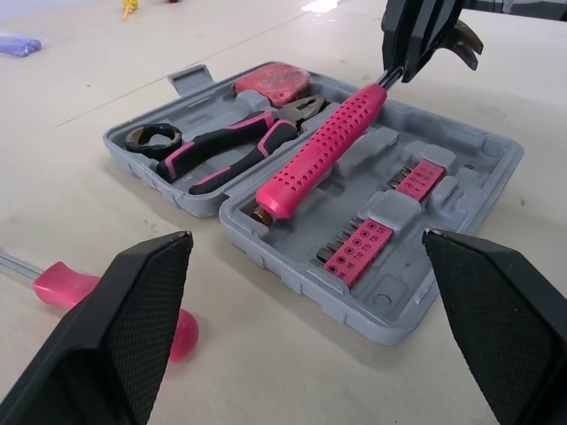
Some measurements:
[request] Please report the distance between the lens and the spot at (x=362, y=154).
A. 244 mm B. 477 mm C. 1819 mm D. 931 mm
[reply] A
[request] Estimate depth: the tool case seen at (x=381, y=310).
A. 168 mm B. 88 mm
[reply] A
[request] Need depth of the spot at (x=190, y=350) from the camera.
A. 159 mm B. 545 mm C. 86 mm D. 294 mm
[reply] A
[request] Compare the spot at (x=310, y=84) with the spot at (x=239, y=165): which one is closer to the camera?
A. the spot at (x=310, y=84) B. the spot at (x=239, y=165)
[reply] B
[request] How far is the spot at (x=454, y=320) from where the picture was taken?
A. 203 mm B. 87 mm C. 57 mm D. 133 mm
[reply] B
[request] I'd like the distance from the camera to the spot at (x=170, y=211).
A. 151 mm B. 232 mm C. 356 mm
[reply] B
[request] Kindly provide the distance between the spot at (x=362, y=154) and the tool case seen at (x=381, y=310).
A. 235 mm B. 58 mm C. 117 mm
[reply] C
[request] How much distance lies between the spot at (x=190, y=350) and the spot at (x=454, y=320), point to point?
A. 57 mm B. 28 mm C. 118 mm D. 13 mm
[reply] C
